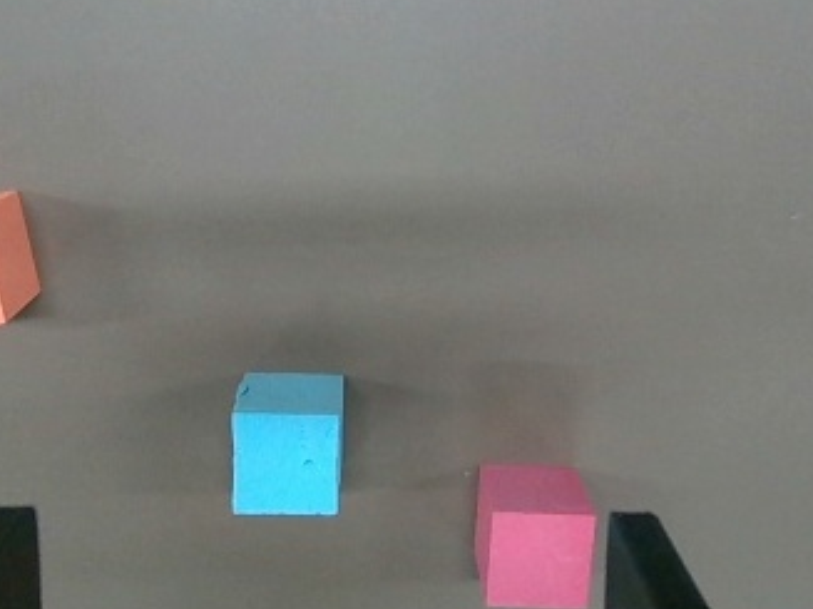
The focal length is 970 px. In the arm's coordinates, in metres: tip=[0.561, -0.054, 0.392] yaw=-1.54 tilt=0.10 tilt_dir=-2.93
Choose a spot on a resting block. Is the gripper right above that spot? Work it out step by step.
Resting block: pixel (289, 413)
Where the gripper would land: (357, 149)
Gap right in the image: about -0.039 m
Gap up in the image: about -0.131 m
Image right, in the arm's axes = (cos(yaw), sin(yaw)) = (cos(-1.54), sin(-1.54)) = (0.031, -1.000)
Image up, in the arm's axes = (-sin(yaw), cos(yaw)) = (1.000, 0.031)
Move = gap right * image right + gap up * image up = -0.039 * (0.031, -1.000) + (-0.131) * (1.000, 0.031) = (-0.132, 0.035) m
Goal = tip + move = (0.561, -0.054) + (-0.132, 0.035) = (0.429, -0.019) m
Length of the move = sqrt((-0.132)^2 + 0.035^2) = 0.137 m
Lined up (within 0.02 m)? 0.137 >= 0.02, so no
